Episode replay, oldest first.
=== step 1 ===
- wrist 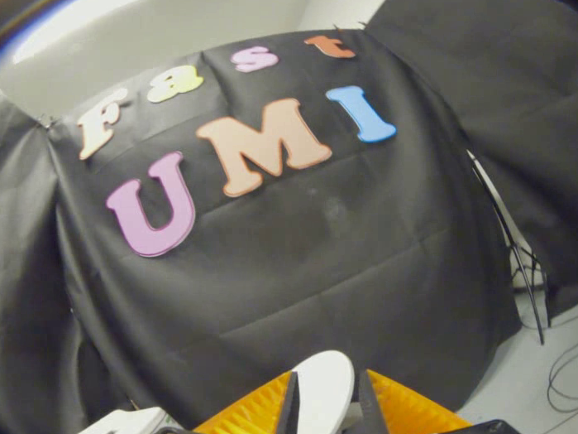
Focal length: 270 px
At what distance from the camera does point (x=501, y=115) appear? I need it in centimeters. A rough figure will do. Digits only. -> 71
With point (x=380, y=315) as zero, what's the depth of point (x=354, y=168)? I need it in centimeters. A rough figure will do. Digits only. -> 14
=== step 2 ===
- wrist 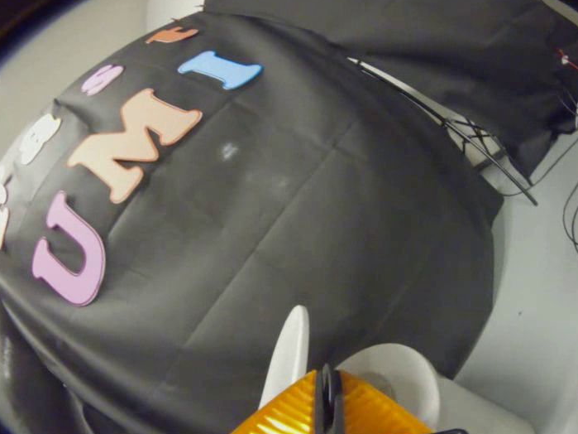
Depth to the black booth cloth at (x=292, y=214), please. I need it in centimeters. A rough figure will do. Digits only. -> 58
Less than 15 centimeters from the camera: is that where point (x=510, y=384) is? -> nope
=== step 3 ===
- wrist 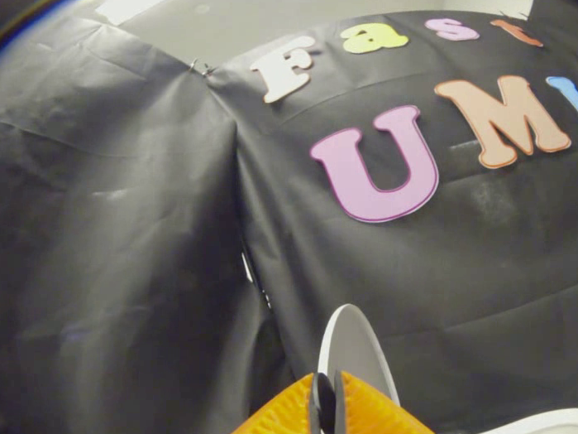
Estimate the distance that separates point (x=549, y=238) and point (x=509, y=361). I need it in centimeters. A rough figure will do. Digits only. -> 33
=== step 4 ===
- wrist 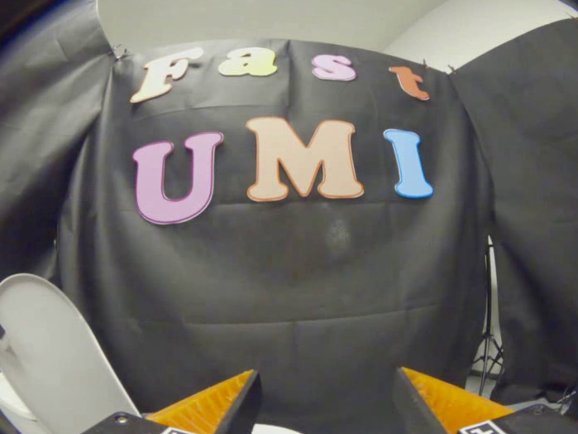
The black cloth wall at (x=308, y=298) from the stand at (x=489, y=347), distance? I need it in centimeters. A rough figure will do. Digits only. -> 87
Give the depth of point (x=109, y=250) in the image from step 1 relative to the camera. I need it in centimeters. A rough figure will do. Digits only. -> 70
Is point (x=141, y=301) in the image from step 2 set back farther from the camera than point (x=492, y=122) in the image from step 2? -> nope
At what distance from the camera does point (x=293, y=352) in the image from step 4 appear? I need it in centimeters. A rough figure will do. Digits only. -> 60
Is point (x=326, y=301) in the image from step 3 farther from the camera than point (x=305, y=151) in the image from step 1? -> nope
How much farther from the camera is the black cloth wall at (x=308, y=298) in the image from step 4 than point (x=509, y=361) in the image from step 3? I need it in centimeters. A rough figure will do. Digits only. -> 31
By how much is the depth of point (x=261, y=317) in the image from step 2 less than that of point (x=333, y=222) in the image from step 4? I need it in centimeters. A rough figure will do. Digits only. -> 19
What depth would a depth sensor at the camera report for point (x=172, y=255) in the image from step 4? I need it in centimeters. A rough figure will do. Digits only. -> 65
